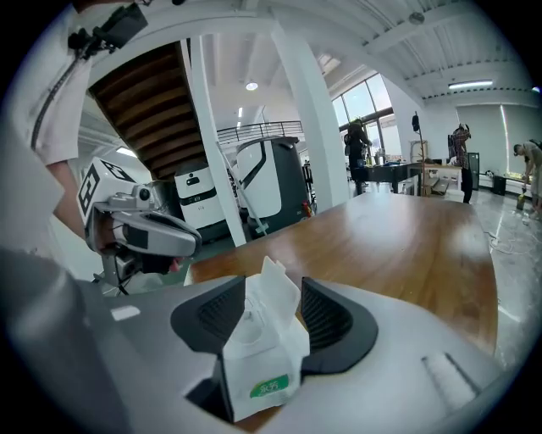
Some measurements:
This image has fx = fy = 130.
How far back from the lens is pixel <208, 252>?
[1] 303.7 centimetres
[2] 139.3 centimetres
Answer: 2
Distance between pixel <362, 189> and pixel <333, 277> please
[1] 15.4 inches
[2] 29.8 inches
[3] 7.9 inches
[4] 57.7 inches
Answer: 4
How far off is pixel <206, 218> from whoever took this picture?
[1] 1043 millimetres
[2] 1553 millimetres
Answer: 2
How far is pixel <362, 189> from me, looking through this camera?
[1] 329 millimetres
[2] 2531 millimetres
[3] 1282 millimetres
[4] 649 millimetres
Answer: 3
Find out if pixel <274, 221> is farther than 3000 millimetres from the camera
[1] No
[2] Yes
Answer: 1
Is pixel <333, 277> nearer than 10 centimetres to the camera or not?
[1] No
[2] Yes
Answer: 1
